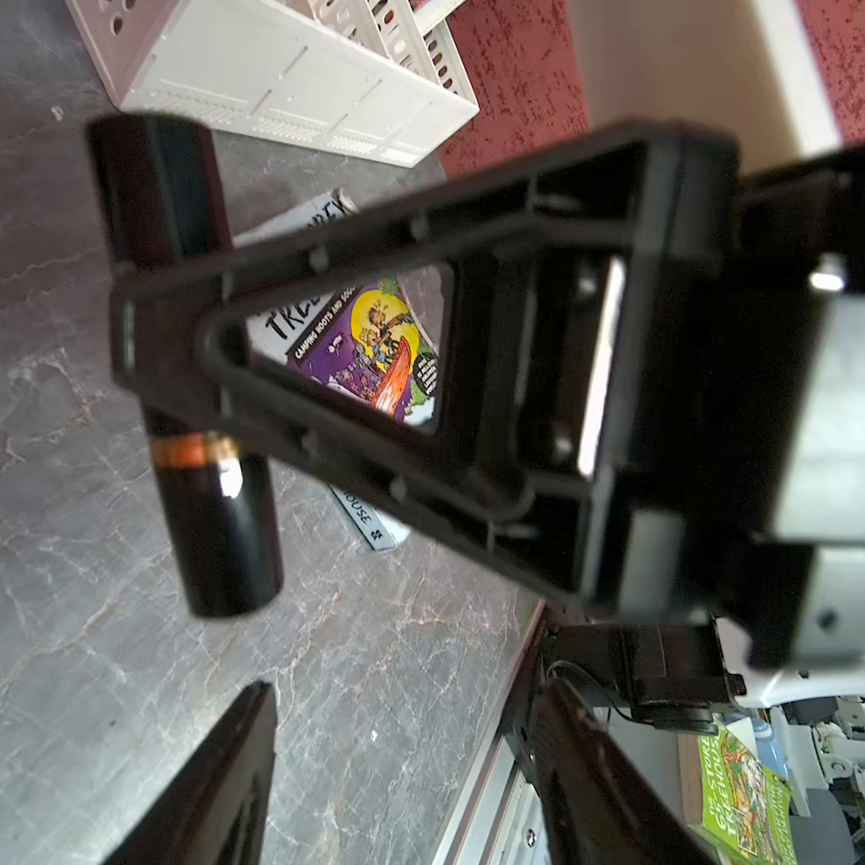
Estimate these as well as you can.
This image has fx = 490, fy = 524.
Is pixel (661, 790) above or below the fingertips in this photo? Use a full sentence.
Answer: In the photo, pixel (661, 790) is below the fingertips.
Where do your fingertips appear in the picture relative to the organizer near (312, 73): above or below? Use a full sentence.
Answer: In the picture, the fingertips are below the organizer near (312, 73).
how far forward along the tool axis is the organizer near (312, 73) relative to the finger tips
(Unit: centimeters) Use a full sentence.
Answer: Looking down the gripper's axis, the fingertips are behind the organizer near (312, 73) by 30.9 centimeters.
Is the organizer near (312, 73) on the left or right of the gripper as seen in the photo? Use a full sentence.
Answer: In the photo, the organizer near (312, 73) is found to the left of the gripper.
